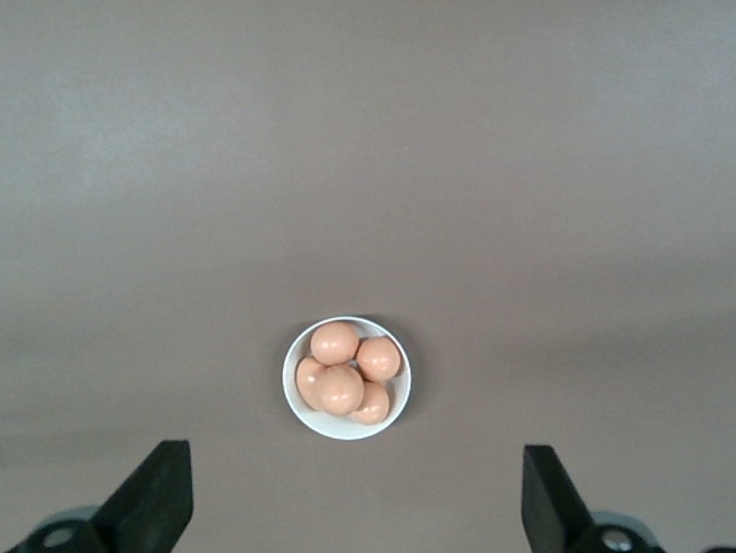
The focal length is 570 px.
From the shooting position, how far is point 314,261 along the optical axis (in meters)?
0.559

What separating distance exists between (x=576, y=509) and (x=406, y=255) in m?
0.442

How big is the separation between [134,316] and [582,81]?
49.1 cm

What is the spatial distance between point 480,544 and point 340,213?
0.376m

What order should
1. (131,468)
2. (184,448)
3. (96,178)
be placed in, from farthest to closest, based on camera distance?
1. (131,468)
2. (96,178)
3. (184,448)

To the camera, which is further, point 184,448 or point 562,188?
point 562,188

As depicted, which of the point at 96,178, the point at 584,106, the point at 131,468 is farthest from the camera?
the point at 131,468

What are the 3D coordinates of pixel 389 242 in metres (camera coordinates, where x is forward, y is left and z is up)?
(0.551, -0.021, 0.033)

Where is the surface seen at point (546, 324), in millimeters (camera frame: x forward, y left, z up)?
(556, -177, -48)

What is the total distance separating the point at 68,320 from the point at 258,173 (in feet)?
0.801

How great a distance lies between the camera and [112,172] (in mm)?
554

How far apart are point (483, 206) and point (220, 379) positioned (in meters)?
0.314

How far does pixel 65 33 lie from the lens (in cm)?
53.1

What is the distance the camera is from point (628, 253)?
0.539 meters

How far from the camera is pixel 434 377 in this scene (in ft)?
1.879

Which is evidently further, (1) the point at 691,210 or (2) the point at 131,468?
(2) the point at 131,468

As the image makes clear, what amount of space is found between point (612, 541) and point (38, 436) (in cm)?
64.4

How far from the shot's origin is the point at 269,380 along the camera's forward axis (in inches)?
22.97

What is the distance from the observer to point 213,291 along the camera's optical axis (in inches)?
22.44

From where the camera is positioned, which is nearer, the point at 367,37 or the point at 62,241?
the point at 367,37

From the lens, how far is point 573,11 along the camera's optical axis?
50.1cm

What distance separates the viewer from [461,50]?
51.4 cm

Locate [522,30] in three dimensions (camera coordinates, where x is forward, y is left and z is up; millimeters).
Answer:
(507, -143, 228)
